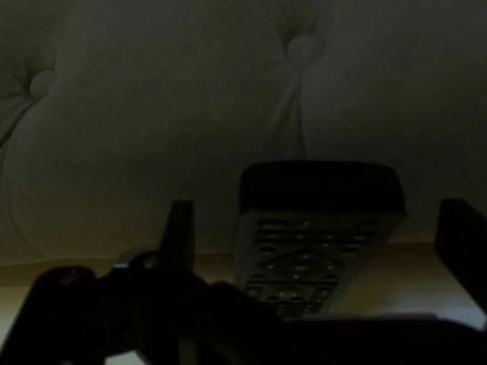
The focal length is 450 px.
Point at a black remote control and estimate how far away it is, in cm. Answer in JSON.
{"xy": [320, 207], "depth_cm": 14.2}
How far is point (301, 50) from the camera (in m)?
0.229
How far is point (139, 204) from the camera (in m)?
0.232
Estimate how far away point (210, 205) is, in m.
0.223
